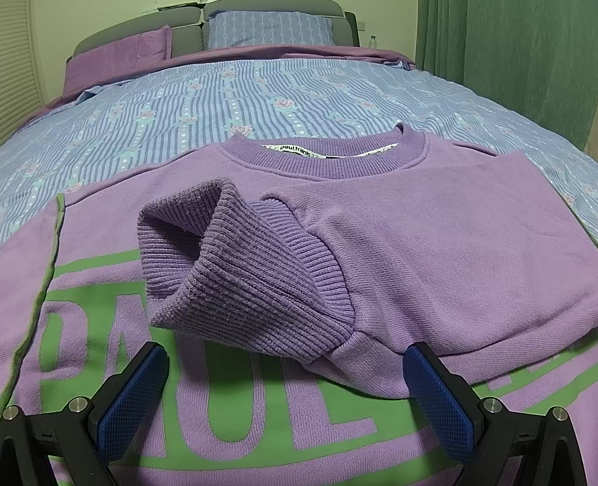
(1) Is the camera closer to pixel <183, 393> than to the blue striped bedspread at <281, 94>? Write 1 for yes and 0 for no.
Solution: 1
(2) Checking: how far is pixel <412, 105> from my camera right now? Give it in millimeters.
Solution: 328 mm
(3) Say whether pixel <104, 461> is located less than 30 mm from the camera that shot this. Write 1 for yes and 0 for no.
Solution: 0
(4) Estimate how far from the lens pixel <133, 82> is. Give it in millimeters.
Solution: 579 mm
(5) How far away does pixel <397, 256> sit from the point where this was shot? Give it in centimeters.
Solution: 10.7 cm
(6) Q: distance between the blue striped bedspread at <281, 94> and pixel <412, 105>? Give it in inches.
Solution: 6.8 in
